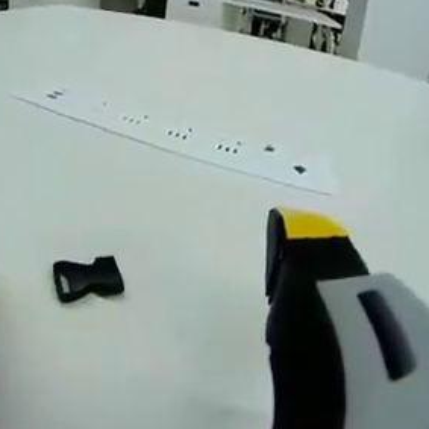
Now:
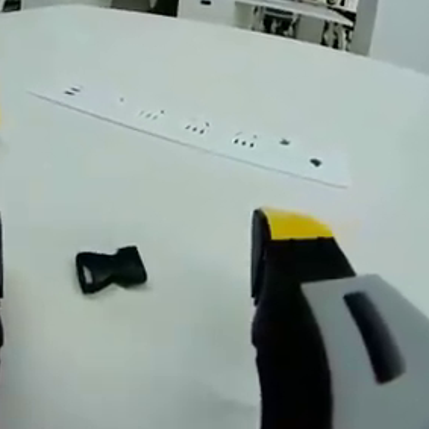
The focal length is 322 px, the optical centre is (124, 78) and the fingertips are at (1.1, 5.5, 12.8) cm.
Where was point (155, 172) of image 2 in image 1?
[136, 178]
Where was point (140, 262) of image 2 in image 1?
[117, 272]
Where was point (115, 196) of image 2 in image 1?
[94, 203]
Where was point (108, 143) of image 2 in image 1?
[89, 148]
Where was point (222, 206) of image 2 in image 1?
[205, 214]
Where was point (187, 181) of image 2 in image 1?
[168, 187]
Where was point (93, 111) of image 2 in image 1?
[75, 115]
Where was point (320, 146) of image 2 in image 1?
[306, 151]
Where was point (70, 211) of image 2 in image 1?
[48, 218]
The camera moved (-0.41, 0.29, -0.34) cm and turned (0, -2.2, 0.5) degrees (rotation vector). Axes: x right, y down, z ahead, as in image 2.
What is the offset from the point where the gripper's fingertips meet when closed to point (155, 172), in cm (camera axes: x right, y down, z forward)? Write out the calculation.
In image 1: (136, 178)
Lens distortion: small
With the camera's turn undone = (136, 178) rotated by (0, 2.2, -0.5) degrees = (149, 178)
Parallax in x = 149 - 155 = -6 px, too small to triangulate
Estimated depth: about 20.5 cm
Right of the camera: about 2.1 cm
Down from the camera: about 6.1 cm
Offset = (right, down, depth) - fingertips = (2.1, 6.1, 20.5) - (1.1, 5.5, 12.8) = (1.0, 0.6, 7.7) cm
Between the fingers? no
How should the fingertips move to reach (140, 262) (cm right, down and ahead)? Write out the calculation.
In image 1: (117, 272)
Lens distortion: too large to triangulate
Estimated depth: about 12.5 cm
Right of the camera: about 0.7 cm
Down from the camera: about 8.1 cm
Offset = (right, down, depth) - fingertips = (0.7, 8.1, 12.5) - (1.1, 5.5, 12.8) = (-0.4, 2.6, -0.3) cm
Between the fingers? no
